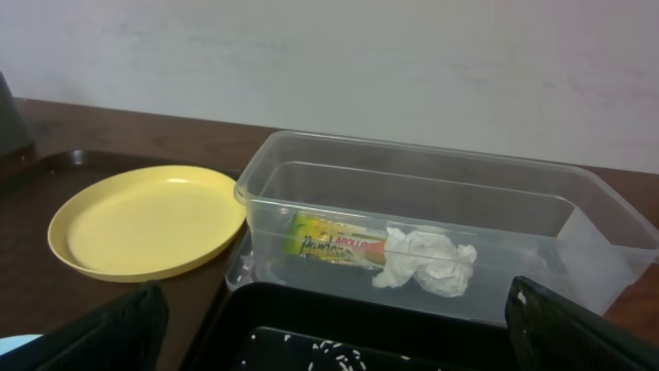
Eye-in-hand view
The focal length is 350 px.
Query: Could you check which is nearer to the camera, pixel (591, 231) or pixel (530, 236)? Reply in plain English.
Result: Of pixel (591, 231) and pixel (530, 236), the shallower in depth is pixel (530, 236).
Query: What distance separates pixel (45, 173) from the camera? Reply in plain English.
Result: Measured from the camera, pixel (45, 173) is 42.8 cm away.
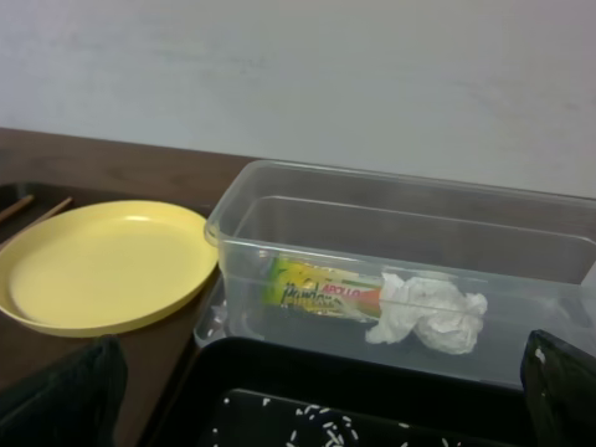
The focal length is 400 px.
Query: Could you check which is nearer to the camera, pixel (427, 276) or pixel (406, 30)? Reply in plain English.
Result: Of pixel (427, 276) and pixel (406, 30), the shallower in depth is pixel (427, 276).
Query: What distance separates pixel (174, 135) from the camera? Reply in plain English.
Result: Measured from the camera, pixel (174, 135) is 63.4 cm away.
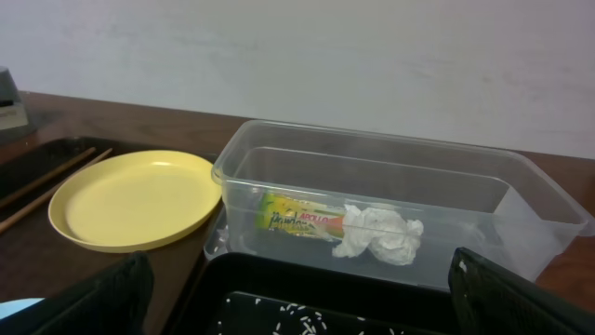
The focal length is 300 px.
Query: Could you check which is nearer to the camera, pixel (79, 116) or pixel (191, 161)? Reply in plain English.
Result: Of pixel (79, 116) and pixel (191, 161), the shallower in depth is pixel (191, 161).
Query: What distance separates pixel (228, 129) from the camera? Reply in plain English.
Result: Measured from the camera, pixel (228, 129) is 56.8 cm away.
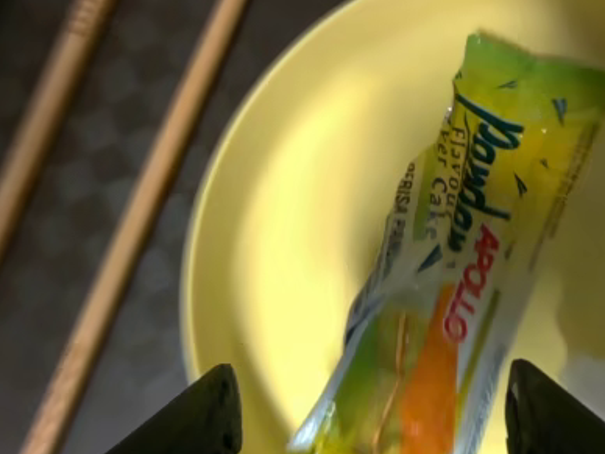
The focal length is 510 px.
Query: Could you check which is nearer to the camera, pixel (440, 336) or pixel (84, 10)? Reply in plain English.
Result: Of pixel (440, 336) and pixel (84, 10), the shallower in depth is pixel (440, 336).
Query: What distance separates pixel (5, 39) from the camera? Reply in plain English.
Result: Measured from the camera, pixel (5, 39) is 18.5 cm away.
